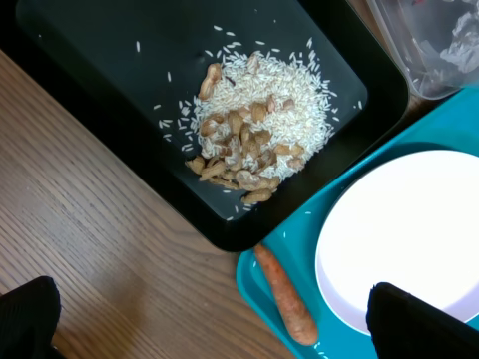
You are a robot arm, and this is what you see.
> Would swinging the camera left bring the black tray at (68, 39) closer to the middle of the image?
yes
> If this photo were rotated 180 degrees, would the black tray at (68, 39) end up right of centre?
yes
